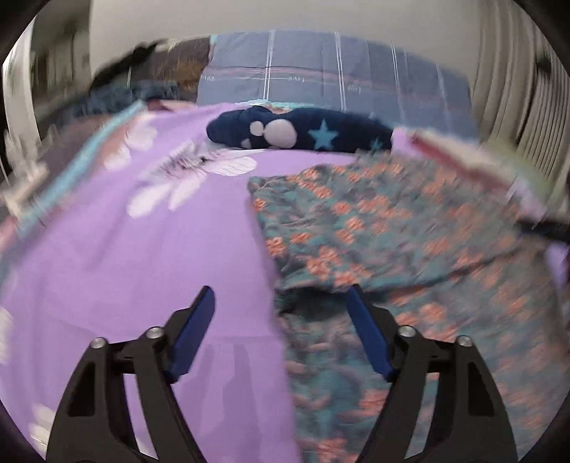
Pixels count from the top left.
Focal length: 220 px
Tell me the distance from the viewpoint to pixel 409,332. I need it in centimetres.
6.8 cm

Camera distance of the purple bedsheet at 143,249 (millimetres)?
192 mm

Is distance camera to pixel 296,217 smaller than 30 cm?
yes

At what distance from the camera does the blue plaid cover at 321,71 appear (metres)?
0.735 m

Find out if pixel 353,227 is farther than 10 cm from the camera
yes

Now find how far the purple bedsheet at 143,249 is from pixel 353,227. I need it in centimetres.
20.9 cm

